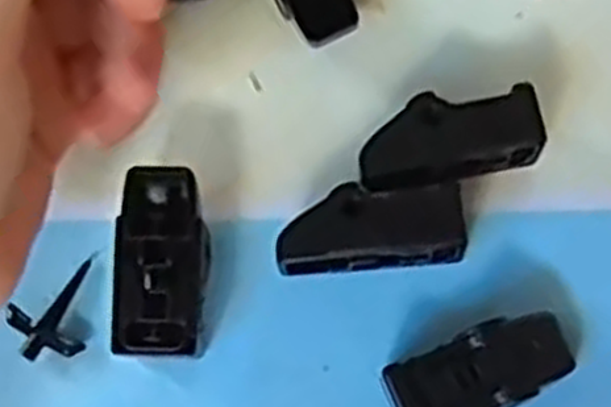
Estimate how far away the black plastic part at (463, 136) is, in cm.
27.8
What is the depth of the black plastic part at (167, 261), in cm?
27.6
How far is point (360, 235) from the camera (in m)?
0.265
